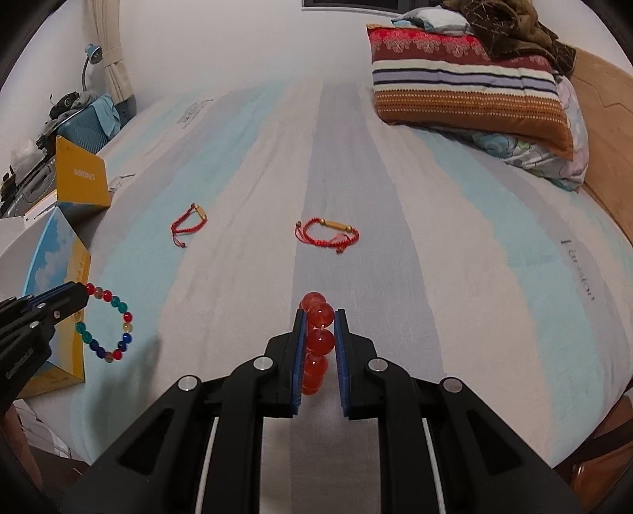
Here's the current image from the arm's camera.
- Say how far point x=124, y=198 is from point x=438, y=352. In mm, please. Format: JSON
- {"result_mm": 627}
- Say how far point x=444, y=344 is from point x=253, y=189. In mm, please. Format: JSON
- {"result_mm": 356}
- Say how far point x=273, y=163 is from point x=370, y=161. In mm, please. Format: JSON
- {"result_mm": 195}
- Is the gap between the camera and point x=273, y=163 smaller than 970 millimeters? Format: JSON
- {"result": true}
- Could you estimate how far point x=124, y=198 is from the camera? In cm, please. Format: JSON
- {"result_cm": 39.5}
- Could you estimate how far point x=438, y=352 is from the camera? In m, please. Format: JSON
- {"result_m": 0.206}
